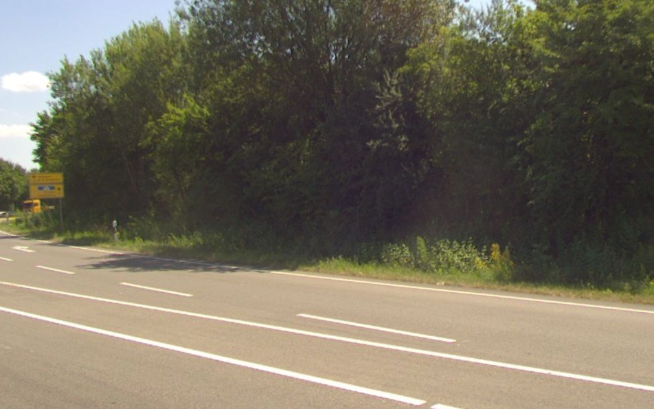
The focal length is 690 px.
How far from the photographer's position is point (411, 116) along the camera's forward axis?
2134cm

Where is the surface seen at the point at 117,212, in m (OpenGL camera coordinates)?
(-14.29, -0.49, -47.74)

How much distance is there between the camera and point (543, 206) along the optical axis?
709 inches

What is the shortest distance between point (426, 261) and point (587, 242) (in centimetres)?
368

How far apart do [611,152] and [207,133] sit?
19188mm

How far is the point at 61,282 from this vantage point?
1553 cm

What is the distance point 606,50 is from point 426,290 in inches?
250

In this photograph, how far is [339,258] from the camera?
62.6 feet

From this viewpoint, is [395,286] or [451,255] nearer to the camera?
[395,286]

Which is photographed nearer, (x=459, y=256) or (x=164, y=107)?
(x=459, y=256)

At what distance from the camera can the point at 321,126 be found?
24882 mm

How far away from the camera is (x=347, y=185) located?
23.4 metres

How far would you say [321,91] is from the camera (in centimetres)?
2300

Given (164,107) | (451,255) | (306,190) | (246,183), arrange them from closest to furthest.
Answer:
(451,255)
(306,190)
(246,183)
(164,107)

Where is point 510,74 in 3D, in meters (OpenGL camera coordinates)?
(4.86, 3.35, -17.95)

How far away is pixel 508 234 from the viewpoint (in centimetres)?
1838

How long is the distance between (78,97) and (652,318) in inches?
1558

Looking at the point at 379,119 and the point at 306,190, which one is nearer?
the point at 379,119

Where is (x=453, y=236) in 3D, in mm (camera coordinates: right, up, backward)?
(3714, -896, -19980)

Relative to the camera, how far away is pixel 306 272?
54.6 feet

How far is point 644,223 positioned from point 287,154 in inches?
574

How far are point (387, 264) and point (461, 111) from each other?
6476mm

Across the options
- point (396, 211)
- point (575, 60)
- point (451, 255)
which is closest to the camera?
point (575, 60)
